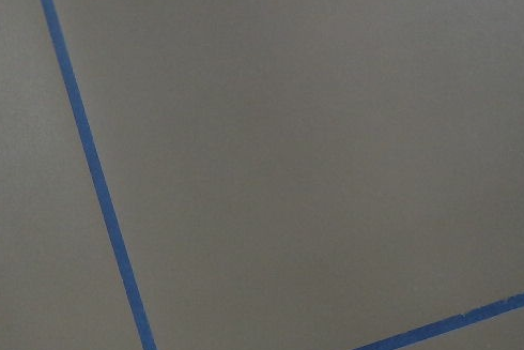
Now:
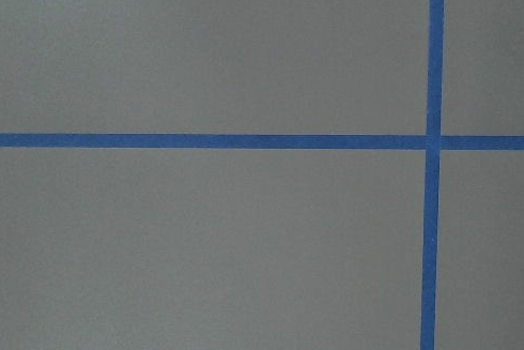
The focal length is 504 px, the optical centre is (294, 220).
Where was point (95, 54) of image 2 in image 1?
out of view
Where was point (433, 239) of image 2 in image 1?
out of view
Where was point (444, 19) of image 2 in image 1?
[148, 306]
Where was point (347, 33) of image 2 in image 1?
[71, 346]
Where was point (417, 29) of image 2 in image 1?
[128, 322]
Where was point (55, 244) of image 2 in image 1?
out of view
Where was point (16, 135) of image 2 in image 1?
out of view
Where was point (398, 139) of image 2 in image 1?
out of view
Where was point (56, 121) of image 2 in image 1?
out of view
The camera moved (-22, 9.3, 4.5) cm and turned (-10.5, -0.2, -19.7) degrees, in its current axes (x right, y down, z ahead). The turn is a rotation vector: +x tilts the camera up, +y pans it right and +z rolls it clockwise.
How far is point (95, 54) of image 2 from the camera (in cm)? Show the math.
Match in image 1: out of view, so can't triangulate
Estimated depth ≈ 36.2 cm
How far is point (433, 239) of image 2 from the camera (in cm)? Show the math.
Match in image 1: out of view, so can't triangulate
Estimated depth ≈ 36.0 cm
